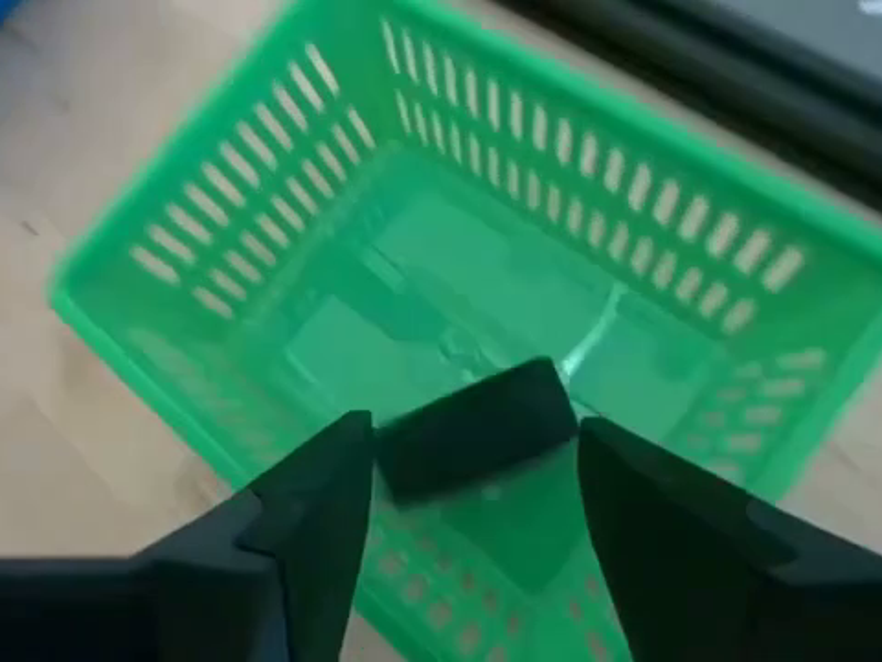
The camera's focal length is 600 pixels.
left/right distance from the fingertips to the green basket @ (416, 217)
Answer in inches.
Answer:
left 0.5 inches
How far is the green basket beyond where the jaws currently end, along the gripper axis (inches)?
Answer:
approximately 3.7 inches
